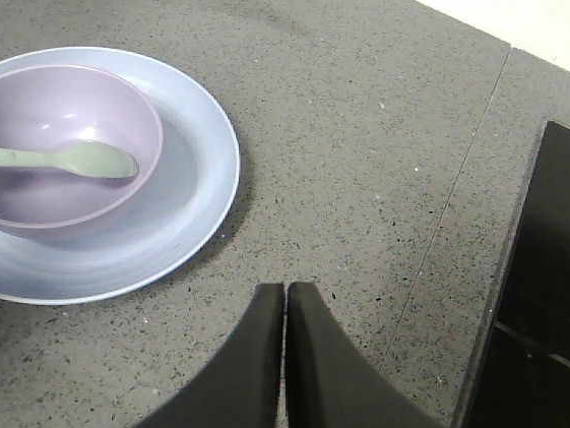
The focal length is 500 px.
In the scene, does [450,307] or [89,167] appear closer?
[89,167]

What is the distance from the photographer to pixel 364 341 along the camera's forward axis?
0.340 meters

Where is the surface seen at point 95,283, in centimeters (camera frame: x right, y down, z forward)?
(-11.7, 4.3, 31.4)

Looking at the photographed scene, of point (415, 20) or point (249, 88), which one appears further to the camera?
point (415, 20)

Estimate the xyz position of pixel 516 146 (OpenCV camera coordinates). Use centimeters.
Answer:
(21.7, -6.3, 46.9)

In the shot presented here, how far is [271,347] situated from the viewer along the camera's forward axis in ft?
0.290

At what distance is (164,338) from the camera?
0.319m

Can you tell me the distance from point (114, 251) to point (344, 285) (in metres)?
0.160

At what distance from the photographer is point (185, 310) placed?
0.330 metres

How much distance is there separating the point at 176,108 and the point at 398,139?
19.6cm

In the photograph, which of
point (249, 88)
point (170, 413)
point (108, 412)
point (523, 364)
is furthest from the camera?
point (249, 88)

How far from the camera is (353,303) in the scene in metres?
0.354

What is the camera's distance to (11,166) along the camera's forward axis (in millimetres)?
314

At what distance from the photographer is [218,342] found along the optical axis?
323 millimetres

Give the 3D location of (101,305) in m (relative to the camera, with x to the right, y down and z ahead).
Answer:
(-0.116, 0.058, 0.323)

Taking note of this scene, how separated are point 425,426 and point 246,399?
24 millimetres

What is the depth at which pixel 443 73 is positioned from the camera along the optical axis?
0.510 m

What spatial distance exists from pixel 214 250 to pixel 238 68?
0.632 ft

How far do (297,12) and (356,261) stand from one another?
293 millimetres

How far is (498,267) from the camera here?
0.391m

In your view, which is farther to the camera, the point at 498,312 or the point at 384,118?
the point at 384,118

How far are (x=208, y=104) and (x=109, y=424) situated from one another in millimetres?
233

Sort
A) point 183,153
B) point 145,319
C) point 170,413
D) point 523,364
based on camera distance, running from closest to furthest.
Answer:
point 170,413 < point 145,319 < point 523,364 < point 183,153
